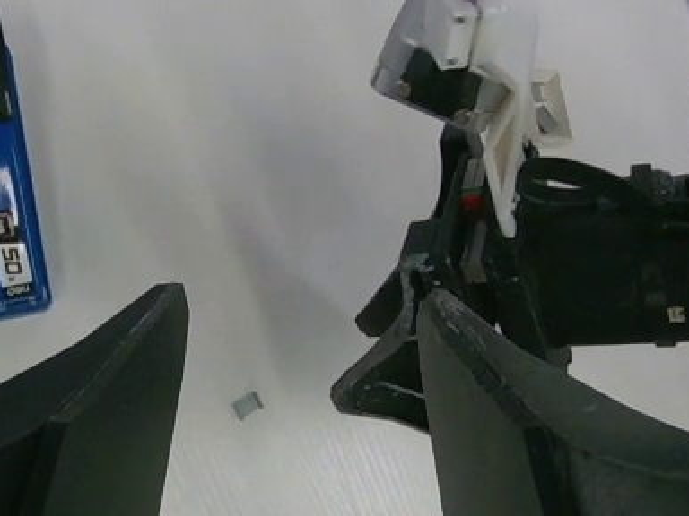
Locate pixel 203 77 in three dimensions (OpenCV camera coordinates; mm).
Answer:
(-82, -105, 398)

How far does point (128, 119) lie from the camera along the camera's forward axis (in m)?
0.375

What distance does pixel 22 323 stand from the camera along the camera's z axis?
0.332 m

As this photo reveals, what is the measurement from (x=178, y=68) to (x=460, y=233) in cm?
23.4

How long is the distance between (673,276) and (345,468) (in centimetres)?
21.4

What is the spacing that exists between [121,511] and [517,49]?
168 millimetres

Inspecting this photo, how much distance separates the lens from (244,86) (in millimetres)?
408

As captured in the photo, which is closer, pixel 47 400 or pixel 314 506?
pixel 47 400

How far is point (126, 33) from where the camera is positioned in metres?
0.385

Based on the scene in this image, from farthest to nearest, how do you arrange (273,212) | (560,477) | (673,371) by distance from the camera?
(673,371), (273,212), (560,477)

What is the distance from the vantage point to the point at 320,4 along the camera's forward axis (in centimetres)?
44.2

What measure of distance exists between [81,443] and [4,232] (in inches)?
9.92

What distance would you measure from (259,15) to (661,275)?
0.290 metres

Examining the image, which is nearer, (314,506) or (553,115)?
(314,506)

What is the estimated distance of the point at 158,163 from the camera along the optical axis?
1.236 feet

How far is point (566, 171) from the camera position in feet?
0.853

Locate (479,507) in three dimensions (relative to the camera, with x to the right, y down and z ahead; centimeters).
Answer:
(1.9, 3.5, 10.1)

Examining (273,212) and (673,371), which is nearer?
(273,212)

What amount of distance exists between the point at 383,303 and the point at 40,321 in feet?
0.548

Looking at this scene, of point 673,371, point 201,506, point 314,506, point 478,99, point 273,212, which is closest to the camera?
point 478,99

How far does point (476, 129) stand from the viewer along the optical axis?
0.217m

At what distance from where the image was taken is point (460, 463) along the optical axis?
0.114 metres

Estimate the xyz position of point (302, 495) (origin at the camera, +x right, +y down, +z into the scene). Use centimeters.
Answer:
(-2.3, 12.3, 37.1)
